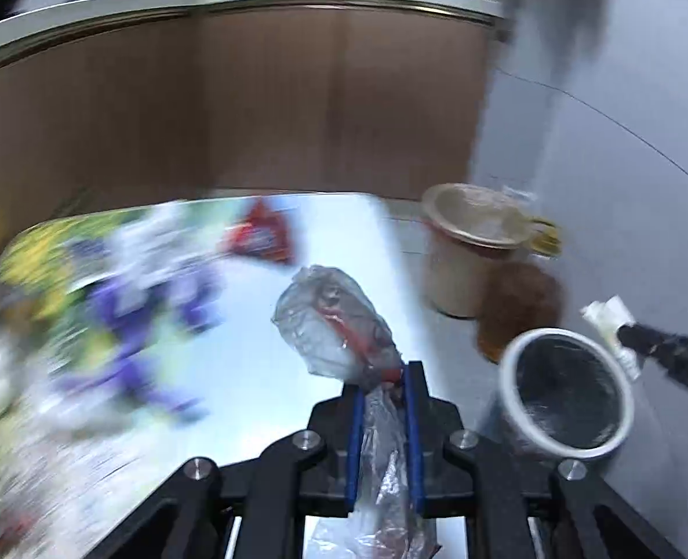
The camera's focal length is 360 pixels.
How far from the camera would you say the surface at <215, 207> is?
[A] 16.6 inches
[B] 11.2 inches
[C] 7.5 inches
[D] 24.8 inches
A
Is the surface at <554, 289> further away from the camera than the surface at <284, 25>?
[A] No
[B] Yes
A
what depth is the surface at <238, 160> at
[A] 12.8 inches
[B] 45.1 inches
[C] 24.1 inches
[D] 84.4 inches
B
